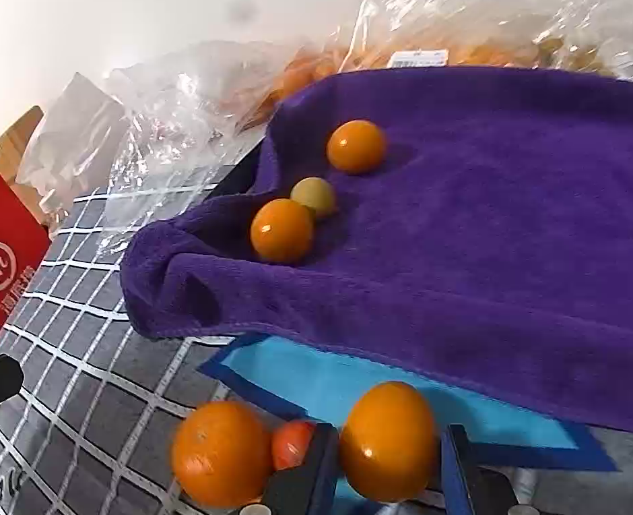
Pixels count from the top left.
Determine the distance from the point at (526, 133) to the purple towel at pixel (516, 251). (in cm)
10.8
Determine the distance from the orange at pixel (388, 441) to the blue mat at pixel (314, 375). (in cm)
6.0
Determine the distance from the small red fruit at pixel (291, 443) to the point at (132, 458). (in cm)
9.3
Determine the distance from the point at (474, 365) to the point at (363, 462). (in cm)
4.8
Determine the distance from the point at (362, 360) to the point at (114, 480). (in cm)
13.2
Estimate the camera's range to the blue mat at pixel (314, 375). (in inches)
6.4
